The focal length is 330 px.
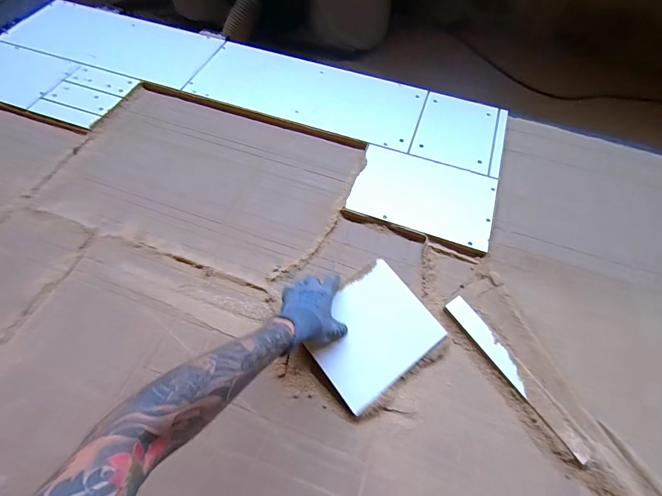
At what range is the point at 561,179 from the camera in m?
0.912

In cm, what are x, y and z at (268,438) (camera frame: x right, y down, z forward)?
(-10.5, 31.9, 56.1)

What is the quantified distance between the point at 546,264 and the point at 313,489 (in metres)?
0.678

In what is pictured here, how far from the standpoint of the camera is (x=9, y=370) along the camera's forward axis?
609mm

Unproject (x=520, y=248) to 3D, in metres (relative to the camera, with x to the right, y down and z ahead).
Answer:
(0.448, 0.002, 0.789)

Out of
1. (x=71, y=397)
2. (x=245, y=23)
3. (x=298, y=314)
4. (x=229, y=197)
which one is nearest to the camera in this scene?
(x=298, y=314)

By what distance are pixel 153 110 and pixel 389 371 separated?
3.167 feet

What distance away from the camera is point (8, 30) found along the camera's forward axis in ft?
3.873

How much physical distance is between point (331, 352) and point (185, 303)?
1.025 feet

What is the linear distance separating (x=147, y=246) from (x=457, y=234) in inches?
27.47

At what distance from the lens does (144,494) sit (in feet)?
1.637

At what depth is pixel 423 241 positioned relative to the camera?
0.770 metres

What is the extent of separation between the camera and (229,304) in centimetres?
68.6

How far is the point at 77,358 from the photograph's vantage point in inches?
24.42

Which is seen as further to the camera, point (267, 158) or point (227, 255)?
point (267, 158)

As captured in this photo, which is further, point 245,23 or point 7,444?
point 245,23

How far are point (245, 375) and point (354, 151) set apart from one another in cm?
65.9

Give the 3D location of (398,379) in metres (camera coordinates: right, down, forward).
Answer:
(0.123, 0.238, 0.606)

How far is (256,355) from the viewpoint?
0.442m

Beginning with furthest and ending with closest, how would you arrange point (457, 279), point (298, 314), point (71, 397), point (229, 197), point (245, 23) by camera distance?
1. point (245, 23)
2. point (229, 197)
3. point (457, 279)
4. point (71, 397)
5. point (298, 314)

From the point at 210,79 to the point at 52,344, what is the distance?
0.837 m

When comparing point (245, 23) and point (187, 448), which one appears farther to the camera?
point (245, 23)

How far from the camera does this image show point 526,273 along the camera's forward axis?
0.752 meters
